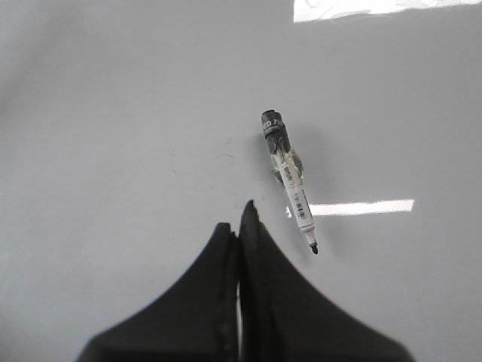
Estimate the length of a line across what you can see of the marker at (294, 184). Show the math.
Real span ≈ 11.6 cm
Edge pixels: (263, 112), (314, 228)
Span in pixels = sqrt((314 - 263)^2 + (228 - 112)^2) = 127 px
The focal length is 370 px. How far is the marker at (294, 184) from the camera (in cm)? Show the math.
Depth = focal length * real span / span in pixels = 370 * 11.6 / 127 = 33.8 cm
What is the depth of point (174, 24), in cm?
40.0
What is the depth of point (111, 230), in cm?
36.0
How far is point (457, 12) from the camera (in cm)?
38.2
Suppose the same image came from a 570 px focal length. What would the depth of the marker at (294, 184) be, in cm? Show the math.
Depth = focal length * real span / span in pixels = 570 * 11.6 / 127 = 52.1 cm
